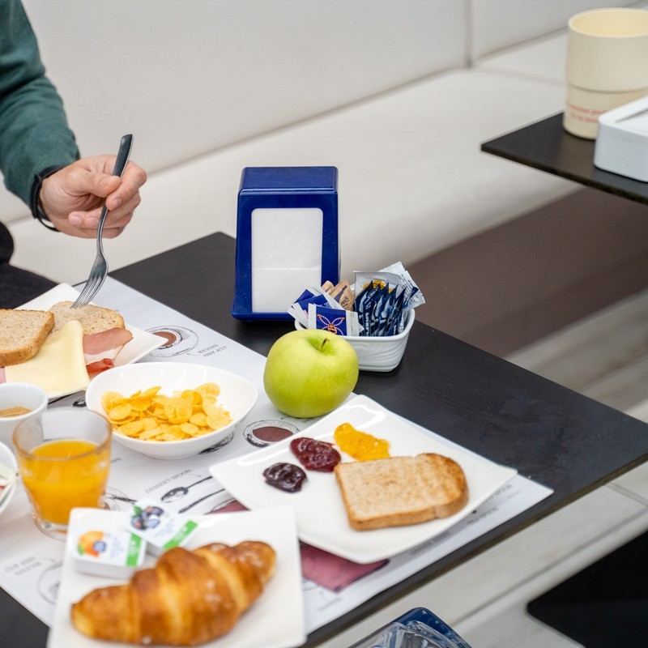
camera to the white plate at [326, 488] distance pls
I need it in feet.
~4.0 ft
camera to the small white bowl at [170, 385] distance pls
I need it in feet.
~4.5 ft
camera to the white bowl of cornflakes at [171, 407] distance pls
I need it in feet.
~4.3 ft
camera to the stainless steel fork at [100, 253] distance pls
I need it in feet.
~5.0 ft
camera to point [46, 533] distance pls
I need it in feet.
~4.0 ft
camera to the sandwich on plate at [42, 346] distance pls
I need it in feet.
~4.7 ft
